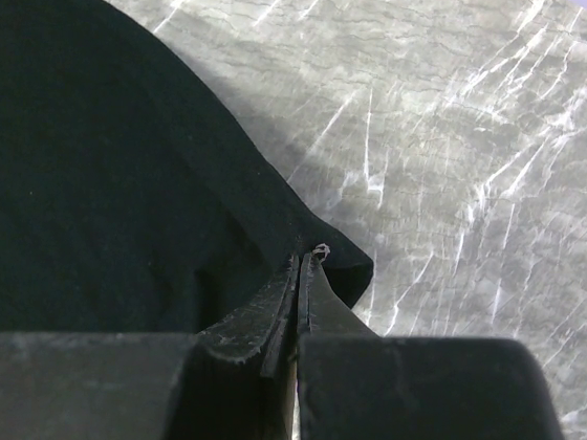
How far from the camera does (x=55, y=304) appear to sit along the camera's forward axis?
0.249m

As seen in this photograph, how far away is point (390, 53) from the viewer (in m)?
0.231

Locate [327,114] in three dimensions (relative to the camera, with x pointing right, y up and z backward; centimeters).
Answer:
(2.0, 6.1, -23.5)

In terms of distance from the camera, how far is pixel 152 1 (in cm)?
23.9

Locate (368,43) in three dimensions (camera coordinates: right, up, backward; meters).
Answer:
(0.043, 0.101, -0.231)

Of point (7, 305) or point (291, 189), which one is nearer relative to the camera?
point (291, 189)

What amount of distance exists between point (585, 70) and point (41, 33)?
0.312 m

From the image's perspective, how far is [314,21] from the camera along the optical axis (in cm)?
23.3

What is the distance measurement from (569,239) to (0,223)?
332 mm

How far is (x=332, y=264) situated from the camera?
0.730 feet

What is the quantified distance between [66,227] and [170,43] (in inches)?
4.84

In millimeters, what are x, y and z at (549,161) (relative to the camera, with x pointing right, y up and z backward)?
(148, 33, -228)

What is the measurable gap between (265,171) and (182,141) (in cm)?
5.1

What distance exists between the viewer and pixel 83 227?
24.5cm

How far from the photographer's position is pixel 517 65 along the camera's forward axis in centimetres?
22.6

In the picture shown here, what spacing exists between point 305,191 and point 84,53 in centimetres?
14.8

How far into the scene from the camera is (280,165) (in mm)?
239

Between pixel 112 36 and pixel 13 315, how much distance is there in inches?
6.82

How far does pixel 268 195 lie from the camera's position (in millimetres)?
226
